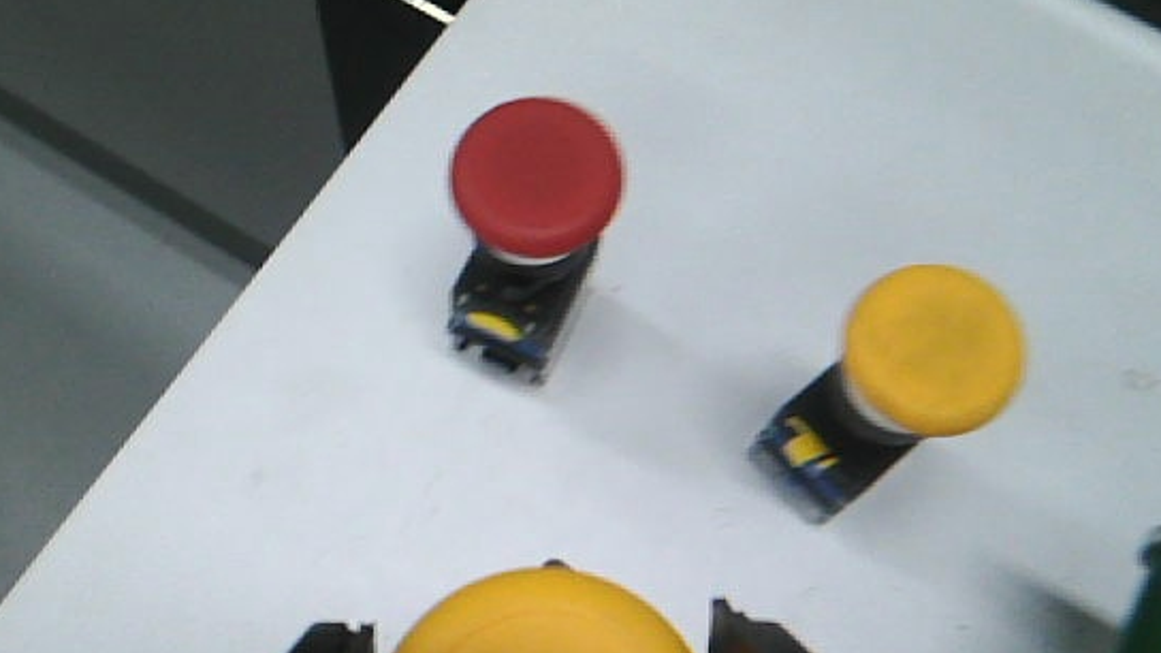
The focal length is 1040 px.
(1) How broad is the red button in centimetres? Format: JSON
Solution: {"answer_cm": 3.7}
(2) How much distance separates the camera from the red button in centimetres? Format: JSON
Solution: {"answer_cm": 22.8}
